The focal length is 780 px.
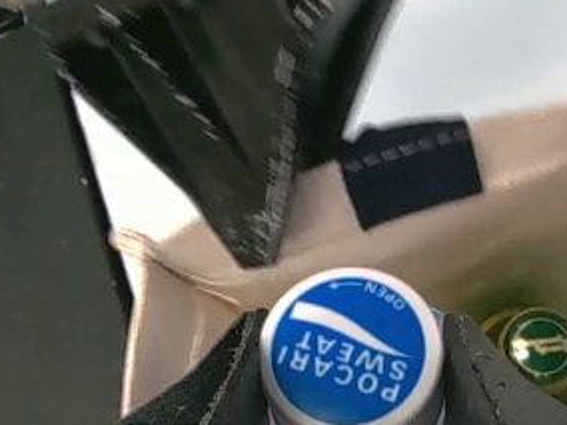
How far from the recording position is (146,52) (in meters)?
0.184

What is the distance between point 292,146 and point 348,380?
77mm

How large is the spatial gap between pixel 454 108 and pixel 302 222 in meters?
0.280

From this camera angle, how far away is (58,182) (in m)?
0.523

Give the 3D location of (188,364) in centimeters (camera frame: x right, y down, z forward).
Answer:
(-2.6, 4.2, 21.9)

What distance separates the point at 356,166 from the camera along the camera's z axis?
0.696ft

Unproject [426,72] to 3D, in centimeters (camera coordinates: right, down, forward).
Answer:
(9.0, -8.7, 48.7)

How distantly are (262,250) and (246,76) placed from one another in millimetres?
53

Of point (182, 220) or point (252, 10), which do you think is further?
point (182, 220)

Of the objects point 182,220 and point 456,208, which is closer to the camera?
point 456,208

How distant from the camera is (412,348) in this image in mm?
125

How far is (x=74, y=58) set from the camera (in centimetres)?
18.7

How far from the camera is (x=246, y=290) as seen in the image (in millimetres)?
227

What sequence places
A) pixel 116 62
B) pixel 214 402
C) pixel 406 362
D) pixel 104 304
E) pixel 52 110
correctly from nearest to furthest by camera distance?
1. pixel 214 402
2. pixel 406 362
3. pixel 116 62
4. pixel 104 304
5. pixel 52 110

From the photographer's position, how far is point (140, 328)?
0.208 m

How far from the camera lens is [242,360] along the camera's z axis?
0.386ft

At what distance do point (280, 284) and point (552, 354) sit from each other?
9.4 cm

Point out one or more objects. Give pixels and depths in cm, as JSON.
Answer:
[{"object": "beverage", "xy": [352, 350], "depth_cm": 12.6}]
